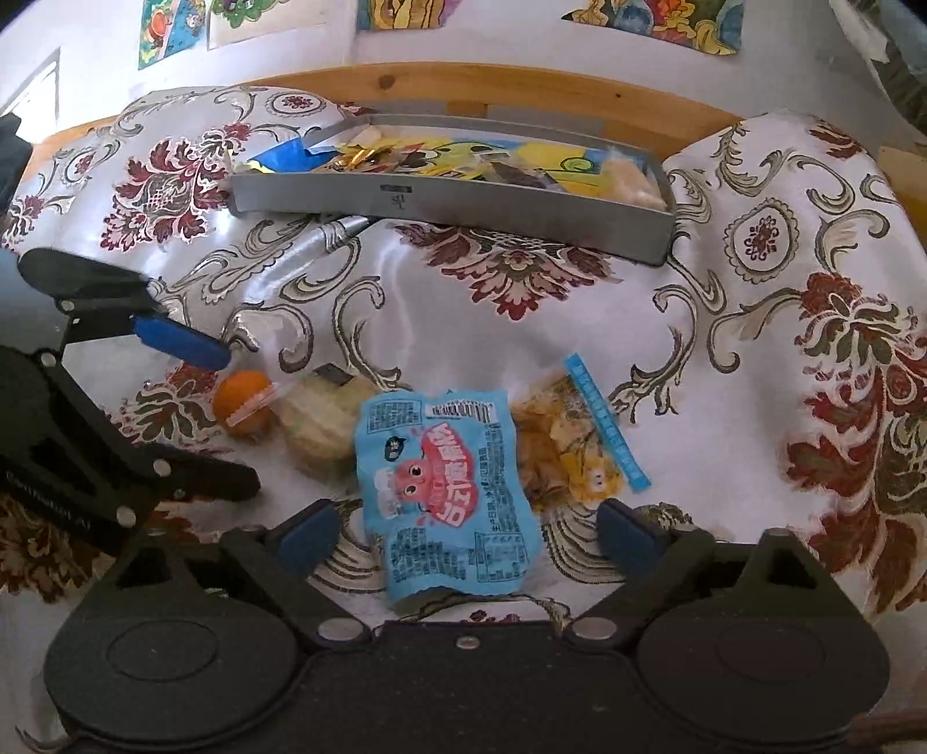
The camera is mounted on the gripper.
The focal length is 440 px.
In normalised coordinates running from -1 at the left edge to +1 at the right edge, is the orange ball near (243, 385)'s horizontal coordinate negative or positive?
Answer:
negative
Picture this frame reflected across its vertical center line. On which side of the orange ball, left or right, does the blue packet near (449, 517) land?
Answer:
left
